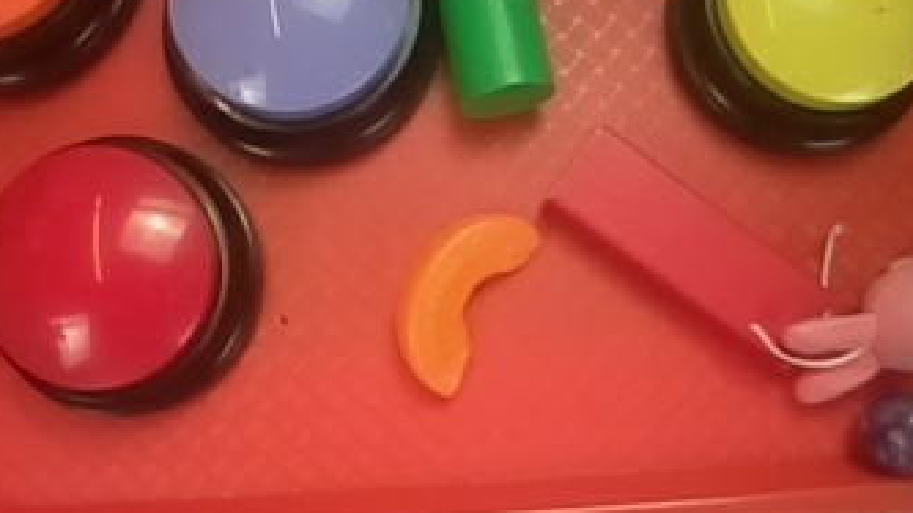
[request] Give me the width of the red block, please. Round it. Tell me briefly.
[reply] The width of the red block is 3 centimetres.
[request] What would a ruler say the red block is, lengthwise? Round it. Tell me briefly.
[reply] At full length, the red block measures close to 8 centimetres.
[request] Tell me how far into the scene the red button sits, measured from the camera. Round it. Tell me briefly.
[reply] Along the camera's viewing axis, the red button is 25 centimetres out.
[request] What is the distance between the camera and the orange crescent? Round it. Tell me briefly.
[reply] The range from the camera to the orange crescent is 28 centimetres.
